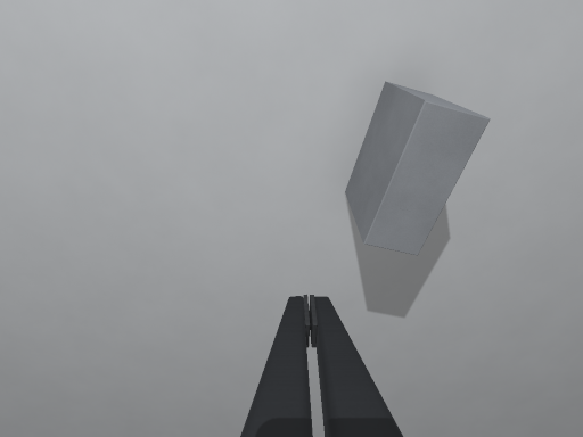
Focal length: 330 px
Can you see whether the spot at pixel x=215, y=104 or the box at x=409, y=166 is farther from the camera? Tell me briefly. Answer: It's the spot at pixel x=215, y=104.
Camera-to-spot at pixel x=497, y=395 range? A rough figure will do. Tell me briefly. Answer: I'd estimate 19 in.
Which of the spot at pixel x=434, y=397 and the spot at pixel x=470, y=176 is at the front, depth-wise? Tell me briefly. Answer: The spot at pixel x=470, y=176 is the nearer one.
